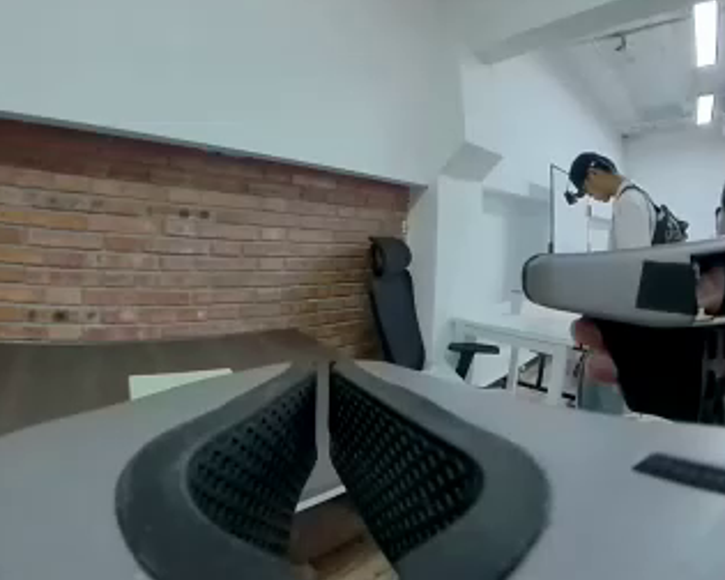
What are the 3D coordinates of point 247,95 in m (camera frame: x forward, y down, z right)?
(1.000, -0.647, -0.388)

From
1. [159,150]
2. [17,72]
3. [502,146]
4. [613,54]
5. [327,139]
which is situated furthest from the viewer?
[613,54]

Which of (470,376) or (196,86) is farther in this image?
(470,376)

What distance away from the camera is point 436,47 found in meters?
1.546

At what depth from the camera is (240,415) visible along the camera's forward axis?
0.284 ft

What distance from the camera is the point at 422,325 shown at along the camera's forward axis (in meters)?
1.789

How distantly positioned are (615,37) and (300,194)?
11.598 feet

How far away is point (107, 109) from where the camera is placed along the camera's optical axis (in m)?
0.728

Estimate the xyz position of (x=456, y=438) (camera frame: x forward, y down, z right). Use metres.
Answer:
(0.078, 0.033, 0.021)

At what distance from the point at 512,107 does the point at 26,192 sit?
9.228ft

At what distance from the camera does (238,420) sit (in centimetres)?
8.5

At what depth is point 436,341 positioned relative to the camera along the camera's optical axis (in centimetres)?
176.6

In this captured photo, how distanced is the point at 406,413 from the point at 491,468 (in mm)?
26

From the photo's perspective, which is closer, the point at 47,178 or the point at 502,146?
the point at 47,178

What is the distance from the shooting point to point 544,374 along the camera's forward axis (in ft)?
8.206

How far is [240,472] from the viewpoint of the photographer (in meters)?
0.086

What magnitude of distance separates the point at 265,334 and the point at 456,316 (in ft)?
3.244

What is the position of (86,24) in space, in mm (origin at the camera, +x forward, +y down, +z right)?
(609, -717, -800)

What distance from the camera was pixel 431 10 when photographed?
1.587 meters

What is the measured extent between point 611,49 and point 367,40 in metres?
3.379

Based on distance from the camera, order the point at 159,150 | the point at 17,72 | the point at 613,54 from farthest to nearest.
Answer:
the point at 613,54 > the point at 159,150 > the point at 17,72

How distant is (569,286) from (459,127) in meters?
1.629

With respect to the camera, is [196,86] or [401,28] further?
[401,28]
